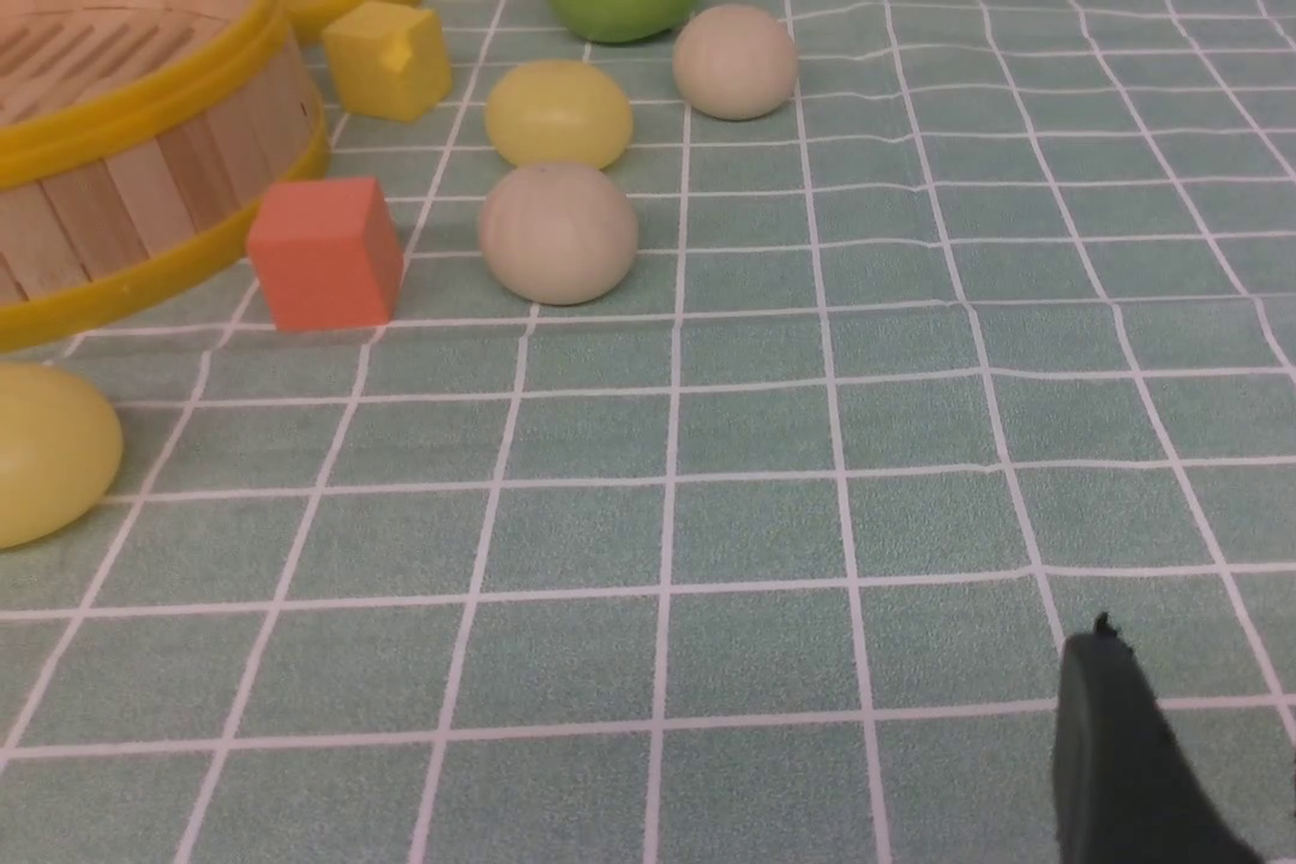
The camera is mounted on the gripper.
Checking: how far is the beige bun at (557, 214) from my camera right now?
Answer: 34.7 cm
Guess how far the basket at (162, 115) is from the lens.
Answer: 34.9 cm
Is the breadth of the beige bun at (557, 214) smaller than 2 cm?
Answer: No
